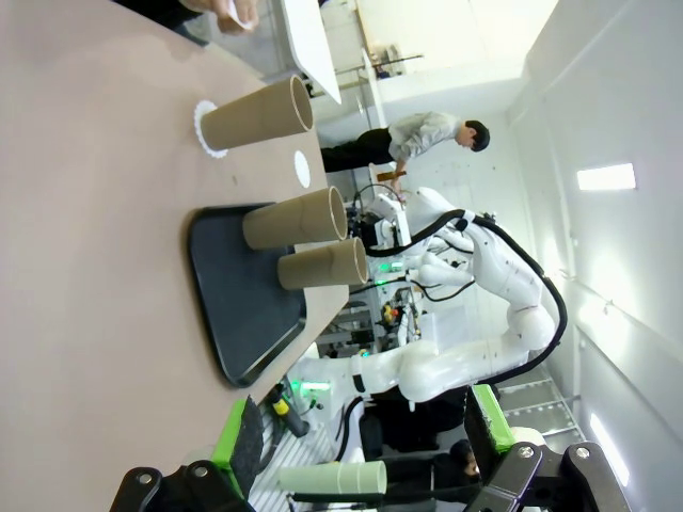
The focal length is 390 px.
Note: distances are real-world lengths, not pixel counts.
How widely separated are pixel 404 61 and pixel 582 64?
236.4 cm

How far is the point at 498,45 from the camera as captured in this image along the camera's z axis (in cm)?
413.2

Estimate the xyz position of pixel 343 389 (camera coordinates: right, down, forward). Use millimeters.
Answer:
(5, 352, 1035)

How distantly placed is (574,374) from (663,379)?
182.5 centimetres

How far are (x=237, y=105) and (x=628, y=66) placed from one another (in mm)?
2858

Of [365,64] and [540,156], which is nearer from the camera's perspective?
[365,64]

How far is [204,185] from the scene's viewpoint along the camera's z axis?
53.9 cm

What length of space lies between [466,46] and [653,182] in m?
3.232

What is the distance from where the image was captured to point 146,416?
13.88 inches

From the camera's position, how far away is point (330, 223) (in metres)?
0.575

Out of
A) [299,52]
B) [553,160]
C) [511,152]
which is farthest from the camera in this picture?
[511,152]

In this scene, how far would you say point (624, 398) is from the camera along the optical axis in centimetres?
265.8

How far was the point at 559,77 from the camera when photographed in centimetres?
310.1

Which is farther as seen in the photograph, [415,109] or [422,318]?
[415,109]

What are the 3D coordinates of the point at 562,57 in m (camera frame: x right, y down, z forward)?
(2.089, -1.935, 2.884)

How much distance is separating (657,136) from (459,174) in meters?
3.379

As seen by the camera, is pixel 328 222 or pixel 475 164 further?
pixel 475 164

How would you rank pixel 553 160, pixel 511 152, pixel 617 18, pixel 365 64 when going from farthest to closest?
pixel 511 152 > pixel 553 160 > pixel 365 64 > pixel 617 18

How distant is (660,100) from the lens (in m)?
1.724

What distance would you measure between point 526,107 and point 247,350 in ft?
15.651

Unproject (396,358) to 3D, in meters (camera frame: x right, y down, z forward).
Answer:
(0.149, 0.262, 1.027)

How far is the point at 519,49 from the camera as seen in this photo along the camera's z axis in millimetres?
4023

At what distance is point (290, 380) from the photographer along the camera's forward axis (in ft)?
3.311
